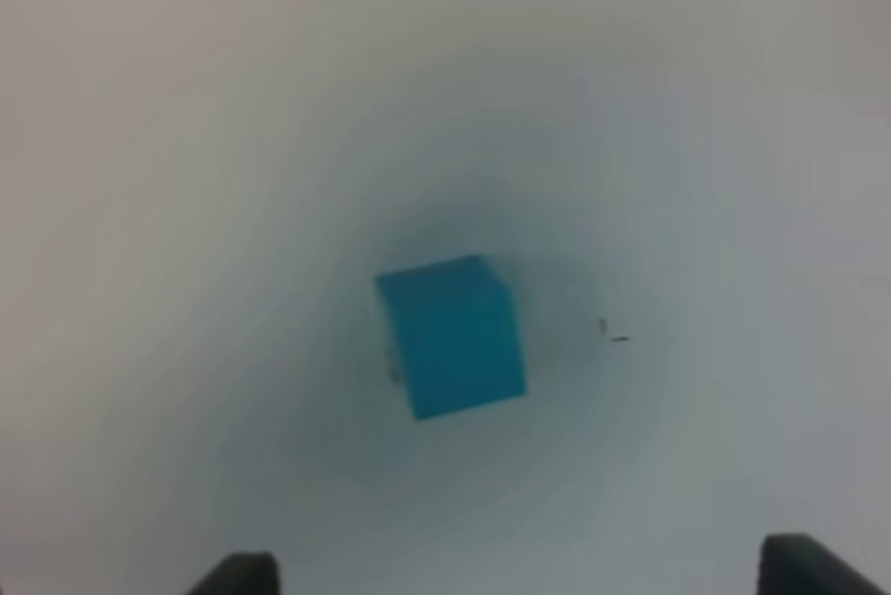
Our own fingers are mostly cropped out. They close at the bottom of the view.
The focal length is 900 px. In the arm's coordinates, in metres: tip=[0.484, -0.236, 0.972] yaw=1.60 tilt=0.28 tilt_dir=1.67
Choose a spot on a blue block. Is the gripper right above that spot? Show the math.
Blue block: pixel (450, 357)
Where the gripper would land: (292, 221)
Offset right in the image: about 0.045 m
Offset up in the image: about -0.038 m
Image right, in the arm's axes = (cos(yaw), sin(yaw)) = (cos(1.60), sin(1.60)) = (-0.029, 1.000)
Image up, in the arm's axes = (-sin(yaw), cos(yaw)) = (-1.000, -0.029)
Move = offset right * image right + offset up * image up = 0.045 * (-0.029, 1.000) + (-0.038) * (-1.000, -0.029) = (0.037, 0.046) m
Goal = tip + move = (0.484, -0.236) + (0.037, 0.046) = (0.521, -0.190) m
Distance to move = sqrt(0.037^2 + 0.046^2) = 0.059 m
Lined up (within 0.02 m)? 0.059 >= 0.02, so no
